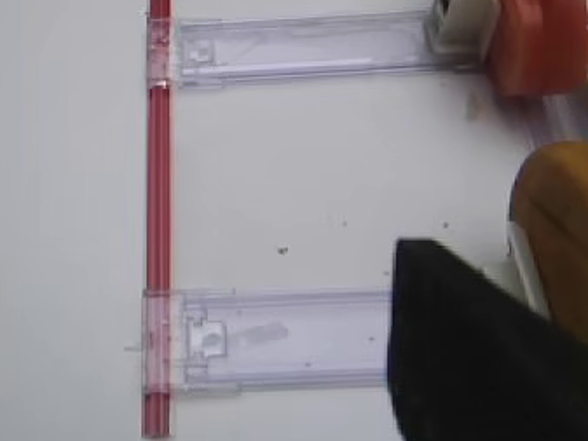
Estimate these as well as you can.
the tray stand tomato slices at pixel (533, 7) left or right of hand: Right
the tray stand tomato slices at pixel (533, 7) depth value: 332 mm
